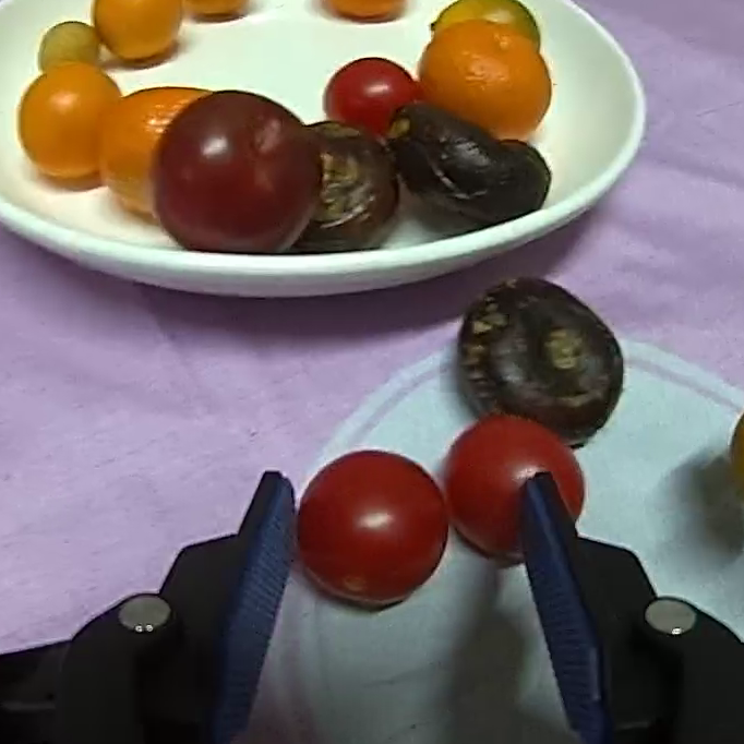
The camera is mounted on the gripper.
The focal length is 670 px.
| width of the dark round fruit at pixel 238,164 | 3.6cm |
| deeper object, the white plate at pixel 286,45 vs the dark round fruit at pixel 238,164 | The white plate |
